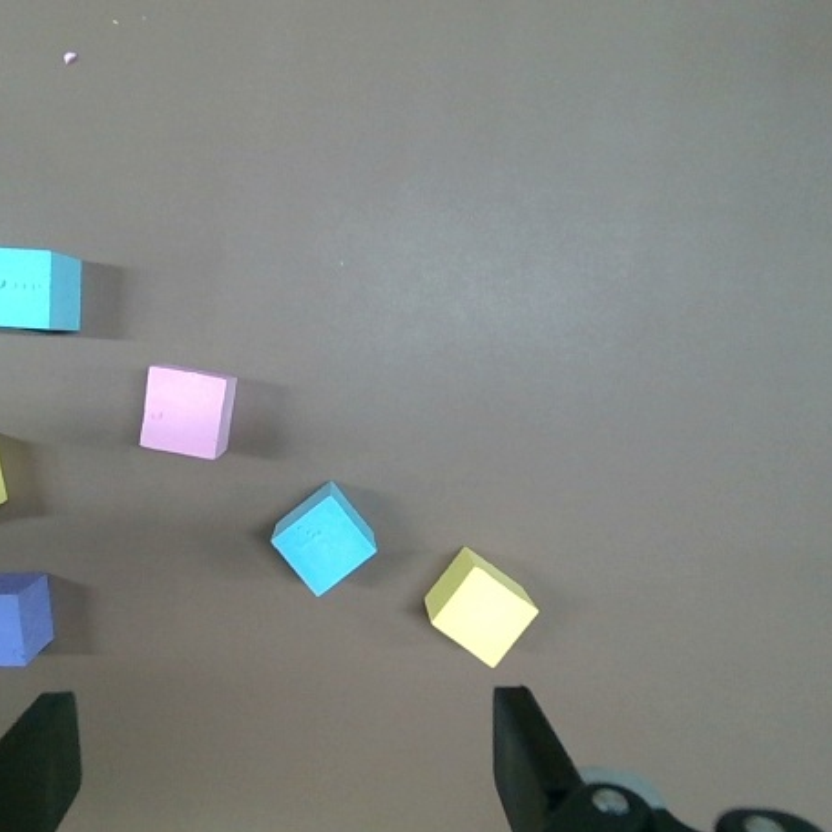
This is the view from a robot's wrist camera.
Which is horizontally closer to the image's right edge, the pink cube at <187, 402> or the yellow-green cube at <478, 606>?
The yellow-green cube
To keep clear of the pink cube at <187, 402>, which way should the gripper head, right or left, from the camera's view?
Right
